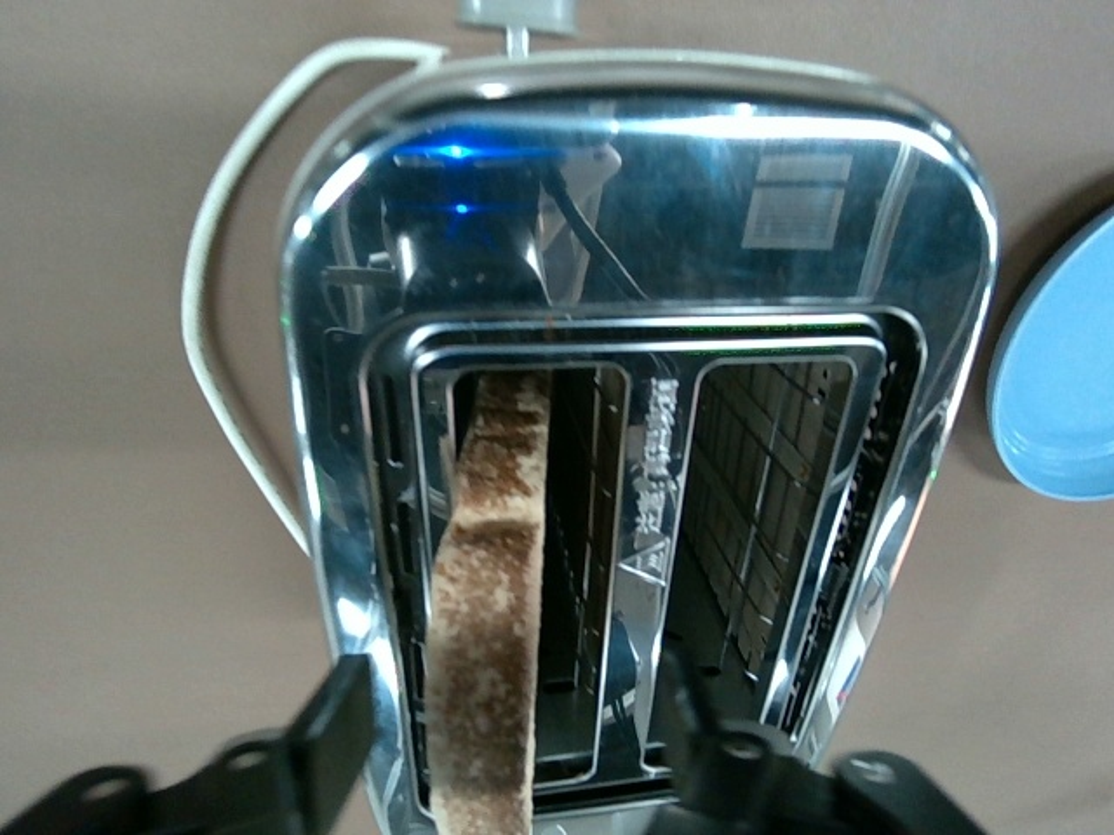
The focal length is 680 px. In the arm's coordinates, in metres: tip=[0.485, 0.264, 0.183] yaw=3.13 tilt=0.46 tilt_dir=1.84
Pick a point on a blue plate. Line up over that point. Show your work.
Blue plate: at (1062, 374)
Spot straight below the gripper: (520, 679)
Error right in the picture: about 0.323 m
Error up in the picture: about -0.035 m, ignoring height (the point only appears above the landing spot because of the viewpoint)
Picture right, in the arm's axes = (cos(yaw), sin(yaw)) = (cos(3.13), sin(3.13)) = (-1.000, 0.012)
Picture up, in the arm's axes = (-sin(yaw), cos(yaw)) = (-0.012, -1.000)
Move = error right * picture right + error up * picture up = 0.323 * (-1.000, 0.012) + (-0.035) * (-0.012, -1.000) = (-0.323, 0.039) m
Goal = tip + move = (0.485, 0.264) + (-0.323, 0.039) = (0.162, 0.303) m
Length of the move = sqrt((-0.323)^2 + 0.039^2) = 0.325 m
Lined up already (within 0.02 m)? 0.325 >= 0.02, so no
